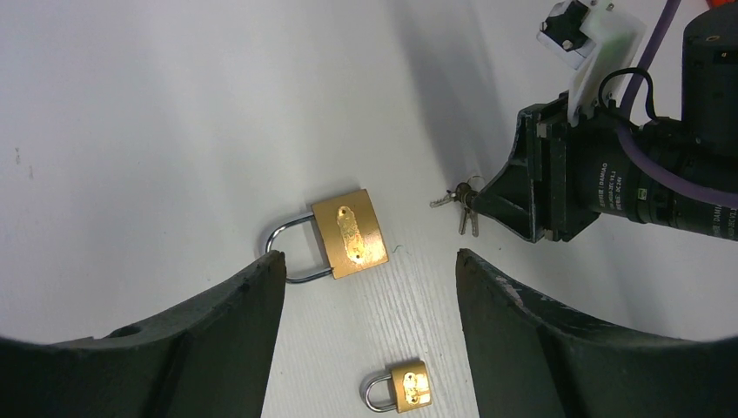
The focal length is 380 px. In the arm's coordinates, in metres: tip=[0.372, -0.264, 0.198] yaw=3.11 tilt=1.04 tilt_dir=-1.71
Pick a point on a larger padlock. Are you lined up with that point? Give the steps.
Larger padlock: pixel (345, 215)
Spot straight below the gripper: (333, 262)
Error right in the picture: about 0.009 m
Error up in the picture: about 0.040 m
Picture right, in the arm's axes = (cos(yaw), sin(yaw)) = (cos(3.11), sin(3.11)) = (-1.000, 0.032)
Picture up, in the arm's axes = (-sin(yaw), cos(yaw)) = (-0.032, -1.000)
Move = error right * picture right + error up * picture up = 0.009 * (-1.000, 0.032) + 0.040 * (-0.032, -1.000) = (-0.010, -0.040) m
Target = tip + move = (0.372, -0.264) + (-0.010, -0.040) = (0.362, -0.304) m
Distance to move = sqrt((-0.010)^2 + (-0.040)^2) = 0.041 m
Lined up (within 0.02 m)? 0.041 >= 0.02, so no
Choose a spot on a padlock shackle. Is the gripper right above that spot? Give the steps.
Padlock shackle: pixel (303, 219)
Spot straight below the gripper: (333, 262)
Error right in the picture: about -0.026 m
Error up in the picture: about 0.037 m
Picture right, in the arm's axes = (cos(yaw), sin(yaw)) = (cos(3.11), sin(3.11)) = (-1.000, 0.032)
Picture up, in the arm's axes = (-sin(yaw), cos(yaw)) = (-0.032, -1.000)
Move = error right * picture right + error up * picture up = -0.026 * (-1.000, 0.032) + 0.037 * (-0.032, -1.000) = (0.025, -0.038) m
Target = tip + move = (0.372, -0.264) + (0.025, -0.038) = (0.397, -0.302) m
Distance to move = sqrt(0.025^2 + (-0.038)^2) = 0.045 m
Lined up (within 0.02 m)? 0.045 >= 0.02, so no
